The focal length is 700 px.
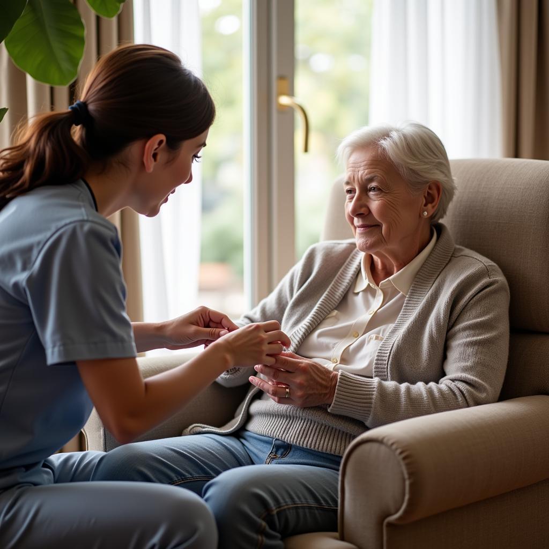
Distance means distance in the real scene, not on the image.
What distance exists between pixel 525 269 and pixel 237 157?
1477 millimetres

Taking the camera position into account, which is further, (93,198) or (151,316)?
(151,316)

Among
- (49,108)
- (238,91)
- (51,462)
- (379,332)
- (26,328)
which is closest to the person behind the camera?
(26,328)

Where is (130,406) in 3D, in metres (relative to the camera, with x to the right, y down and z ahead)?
(-0.24, 0.22, 1.15)

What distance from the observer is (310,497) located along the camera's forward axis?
1462mm

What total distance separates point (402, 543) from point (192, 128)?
2.94 ft

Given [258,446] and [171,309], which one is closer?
[258,446]

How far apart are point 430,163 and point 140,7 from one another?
1.31 metres

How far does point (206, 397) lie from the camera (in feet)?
6.41

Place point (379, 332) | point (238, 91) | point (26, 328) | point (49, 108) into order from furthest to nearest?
point (238, 91), point (49, 108), point (379, 332), point (26, 328)

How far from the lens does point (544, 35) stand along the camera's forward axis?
309cm

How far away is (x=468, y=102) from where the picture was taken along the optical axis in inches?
123

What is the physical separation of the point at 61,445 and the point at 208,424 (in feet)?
2.15

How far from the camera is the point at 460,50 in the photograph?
122 inches

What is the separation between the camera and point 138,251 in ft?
8.00

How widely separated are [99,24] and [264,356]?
1.48m

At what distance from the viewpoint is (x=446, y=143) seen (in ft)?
10.2

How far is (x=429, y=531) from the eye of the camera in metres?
1.36

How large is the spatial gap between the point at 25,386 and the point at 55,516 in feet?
0.73

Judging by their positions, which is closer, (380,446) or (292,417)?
(380,446)

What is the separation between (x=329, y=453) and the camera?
162 centimetres

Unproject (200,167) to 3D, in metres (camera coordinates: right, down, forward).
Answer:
(-0.29, -0.41, 2.68)

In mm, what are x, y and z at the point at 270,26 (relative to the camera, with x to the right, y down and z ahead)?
(-17, -1018, 2857)
